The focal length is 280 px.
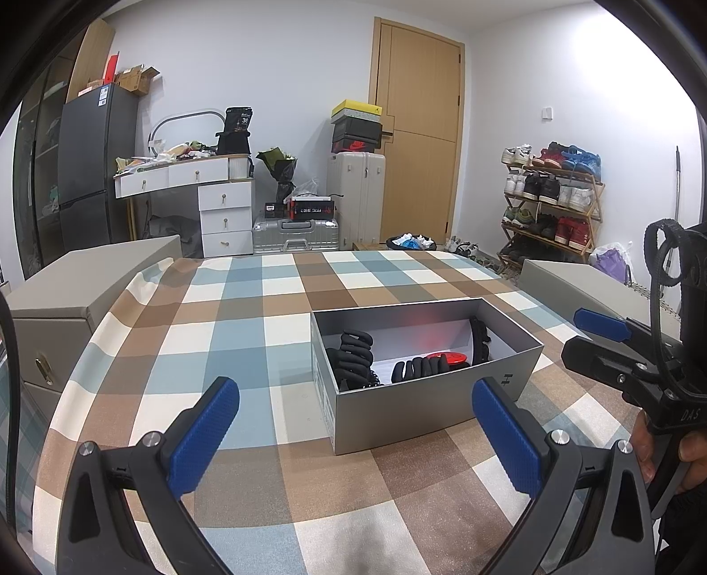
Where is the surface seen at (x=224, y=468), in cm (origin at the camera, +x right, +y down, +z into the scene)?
(-8.8, 12.1, 14.1)

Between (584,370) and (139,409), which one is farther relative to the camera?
(139,409)

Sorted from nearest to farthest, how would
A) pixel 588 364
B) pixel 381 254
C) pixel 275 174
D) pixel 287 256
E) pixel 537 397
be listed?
pixel 588 364, pixel 537 397, pixel 287 256, pixel 381 254, pixel 275 174

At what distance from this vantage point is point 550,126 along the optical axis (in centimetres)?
124.2

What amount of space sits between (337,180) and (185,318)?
1.515 m

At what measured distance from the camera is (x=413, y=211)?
2.307 meters

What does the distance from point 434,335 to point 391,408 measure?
13.2cm

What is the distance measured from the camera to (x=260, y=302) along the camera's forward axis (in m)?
0.366

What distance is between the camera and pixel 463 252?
1.947 meters

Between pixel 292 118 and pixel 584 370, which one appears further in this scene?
pixel 292 118

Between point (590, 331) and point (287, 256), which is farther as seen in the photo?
point (287, 256)

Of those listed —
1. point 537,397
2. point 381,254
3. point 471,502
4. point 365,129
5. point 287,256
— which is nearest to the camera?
point 471,502

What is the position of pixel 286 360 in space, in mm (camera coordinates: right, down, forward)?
(-66, 71, 257)

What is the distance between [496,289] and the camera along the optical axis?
18.41 inches

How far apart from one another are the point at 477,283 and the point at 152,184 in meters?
1.765

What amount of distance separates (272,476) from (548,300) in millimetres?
551

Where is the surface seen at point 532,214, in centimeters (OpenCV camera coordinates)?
(111.4, -47.1, 141.2)

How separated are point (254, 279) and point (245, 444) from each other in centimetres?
31.6

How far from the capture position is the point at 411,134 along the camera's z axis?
6.632 feet

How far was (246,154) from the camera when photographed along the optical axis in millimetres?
1452

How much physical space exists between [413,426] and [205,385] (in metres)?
0.182

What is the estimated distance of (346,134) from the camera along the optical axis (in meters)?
1.565

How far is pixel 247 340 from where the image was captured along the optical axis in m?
0.283
